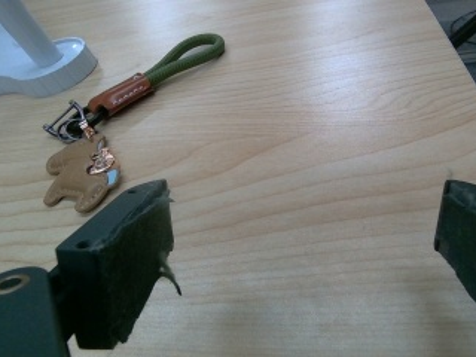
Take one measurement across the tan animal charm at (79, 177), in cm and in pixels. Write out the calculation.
Real span: about 4.1 cm
Opposite edges: (43, 197), (115, 158)
Apparent span = sqrt((115 - 43)^2 + (197 - 158)^2) = 82 px
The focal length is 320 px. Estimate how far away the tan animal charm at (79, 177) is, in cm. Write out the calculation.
Distance = focal length * real span / apparent span = 320 * 4.1 / 82 = 16.0 cm
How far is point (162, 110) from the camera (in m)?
0.202
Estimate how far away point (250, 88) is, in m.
0.202
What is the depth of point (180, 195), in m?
0.156
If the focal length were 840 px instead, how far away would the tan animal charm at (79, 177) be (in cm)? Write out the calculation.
Distance = focal length * real span / apparent span = 840 * 4.1 / 82 = 42.0 cm
